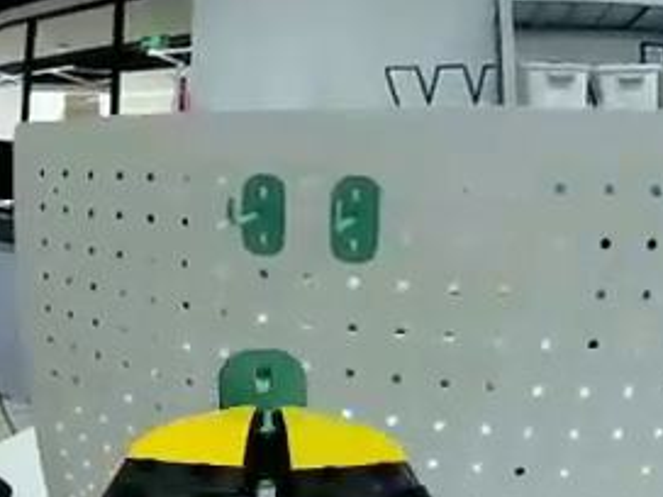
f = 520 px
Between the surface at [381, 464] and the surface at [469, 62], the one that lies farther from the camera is the surface at [469, 62].
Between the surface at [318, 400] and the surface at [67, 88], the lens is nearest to the surface at [318, 400].
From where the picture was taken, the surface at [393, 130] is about 25 cm away.
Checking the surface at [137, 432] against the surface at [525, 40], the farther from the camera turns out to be the surface at [525, 40].
